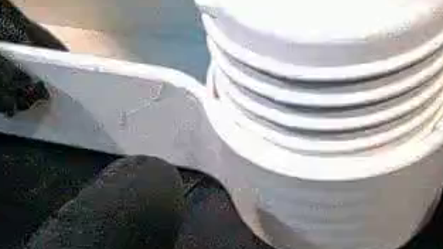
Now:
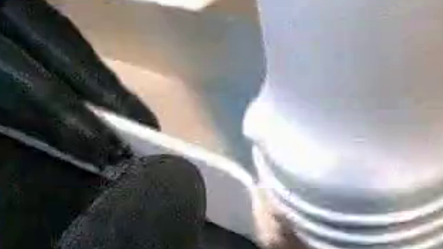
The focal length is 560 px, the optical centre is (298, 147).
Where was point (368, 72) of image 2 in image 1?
out of view
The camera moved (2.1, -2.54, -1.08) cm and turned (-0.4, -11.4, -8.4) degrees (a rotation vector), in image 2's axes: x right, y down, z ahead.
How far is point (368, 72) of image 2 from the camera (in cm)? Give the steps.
Same point in image 1: out of view, so can't triangulate
Estimated depth ≈ 8.8 cm
